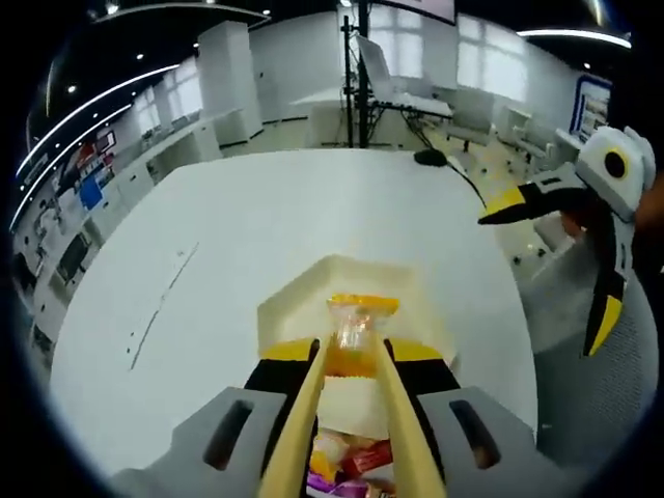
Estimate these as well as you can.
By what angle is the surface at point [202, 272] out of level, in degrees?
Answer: approximately 0 deg
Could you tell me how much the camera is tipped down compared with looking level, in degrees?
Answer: approximately 45 deg
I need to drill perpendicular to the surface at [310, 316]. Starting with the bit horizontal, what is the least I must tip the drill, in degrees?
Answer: approximately 88 deg
